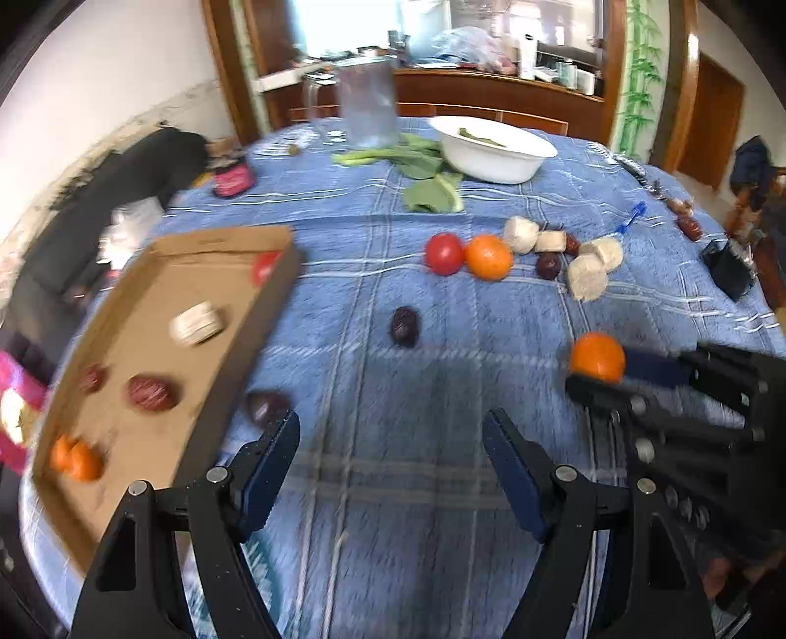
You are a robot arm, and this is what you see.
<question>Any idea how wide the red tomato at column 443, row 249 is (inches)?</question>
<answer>1.1</answer>
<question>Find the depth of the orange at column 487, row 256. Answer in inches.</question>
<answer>7.8</answer>
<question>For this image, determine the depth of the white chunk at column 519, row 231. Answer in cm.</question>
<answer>21.3</answer>
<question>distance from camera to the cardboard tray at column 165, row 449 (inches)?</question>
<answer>5.9</answer>
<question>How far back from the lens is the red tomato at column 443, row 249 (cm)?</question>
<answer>20.5</answer>
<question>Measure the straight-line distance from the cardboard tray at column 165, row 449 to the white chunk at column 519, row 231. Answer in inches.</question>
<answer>12.0</answer>
